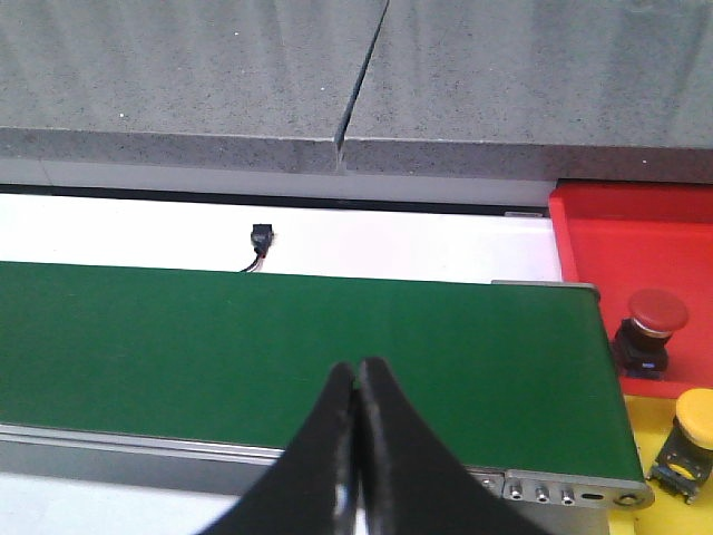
Q: Estimate depth: the red tray at (641, 240). Report lengths in meters. Format: JSON
A: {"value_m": 0.549}
Q: Say the depth of pixel (367, 204). Report lengths in meters. Format: JSON
A: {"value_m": 0.617}
Q: depth from camera for pixel (39, 230)
Report lengths in meters. Format: JSON
A: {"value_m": 0.623}
